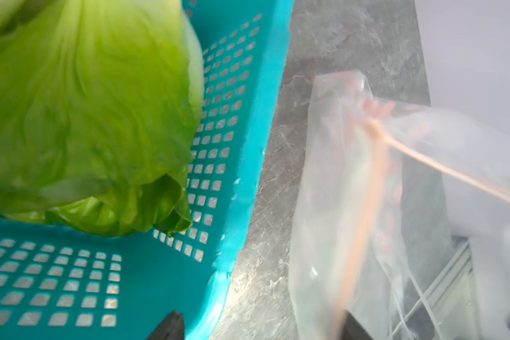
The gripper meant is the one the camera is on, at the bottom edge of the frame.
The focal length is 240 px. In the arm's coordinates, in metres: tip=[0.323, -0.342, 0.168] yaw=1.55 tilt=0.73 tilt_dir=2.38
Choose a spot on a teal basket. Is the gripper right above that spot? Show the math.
Teal basket: pixel (36, 304)
Where the gripper would land: (213, 290)
Error right in the picture ≈ -0.079 m
Error up in the picture ≈ 0.000 m
Picture right, in the arm's axes = (cos(yaw), sin(yaw)) = (cos(1.55), sin(1.55)) = (0.021, 1.000)
Picture up, in the arm's axes = (-sin(yaw), cos(yaw)) = (-1.000, 0.021)
Move = error right × picture right + error up × picture up = -0.079 × (0.021, 1.000) + 0.000 × (-1.000, 0.021) = (-0.002, -0.079) m
Target = tip + move = (0.323, -0.342) + (-0.002, -0.079) = (0.321, -0.421) m
Length of the move = √((-0.002)² + (-0.079)²) = 0.079 m
Lined up (within 0.02 m)? 0.079 ≥ 0.02, so no
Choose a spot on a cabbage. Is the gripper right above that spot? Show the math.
Cabbage: pixel (64, 126)
Where the gripper would land: (213, 290)
Error right in the picture ≈ -0.066 m
Error up in the picture ≈ 0.075 m
Picture right, in the arm's axes = (cos(yaw), sin(yaw)) = (cos(1.55), sin(1.55)) = (0.021, 1.000)
Picture up, in the arm's axes = (-sin(yaw), cos(yaw)) = (-1.000, 0.021)
Move = error right × picture right + error up × picture up = -0.066 × (0.021, 1.000) + 0.075 × (-1.000, 0.021) = (-0.076, -0.064) m
Target = tip + move = (0.323, -0.342) + (-0.076, -0.064) = (0.247, -0.406) m
Length of the move = √((-0.076)² + (-0.064)²) = 0.099 m
Lined up (within 0.02 m)? 0.099 ≥ 0.02, so no
